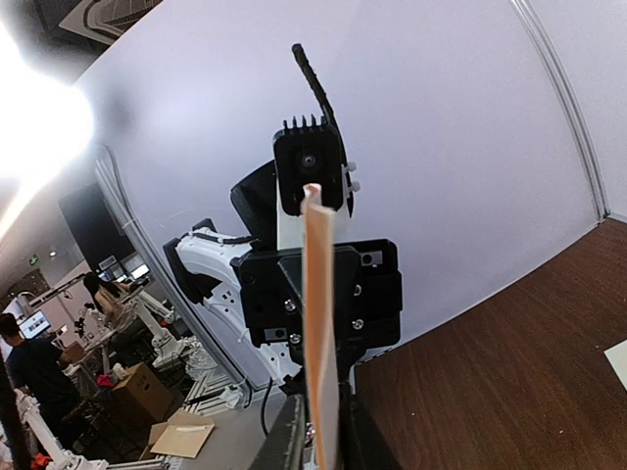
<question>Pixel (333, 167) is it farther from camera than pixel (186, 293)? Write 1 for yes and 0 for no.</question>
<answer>0</answer>
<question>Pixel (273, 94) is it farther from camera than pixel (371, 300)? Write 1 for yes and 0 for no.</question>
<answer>1</answer>
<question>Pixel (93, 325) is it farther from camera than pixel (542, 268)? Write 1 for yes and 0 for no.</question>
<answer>1</answer>
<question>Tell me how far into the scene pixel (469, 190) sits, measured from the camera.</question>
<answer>~64.4 cm</answer>
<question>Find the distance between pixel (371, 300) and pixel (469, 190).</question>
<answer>~53.6 cm</answer>
